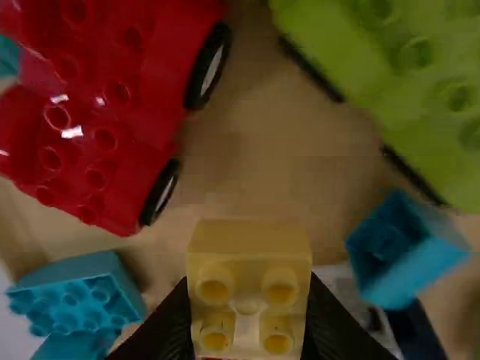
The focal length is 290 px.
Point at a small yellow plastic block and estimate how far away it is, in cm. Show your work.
Location: (249, 268)
Edges: (188, 289), (308, 290)
Size in the image = √((308 - 188)² + (290 - 289)²) = 120 px
Actual size ≈ 3.3 cm
Depth = focal length · actual size / size in the image = 290 · 3.3 / 120 = 8.0 cm
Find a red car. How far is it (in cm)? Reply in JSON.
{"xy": [114, 70], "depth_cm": 8.0}
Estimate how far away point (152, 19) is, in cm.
7.3
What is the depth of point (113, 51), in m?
0.078
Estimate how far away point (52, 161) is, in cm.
9.3
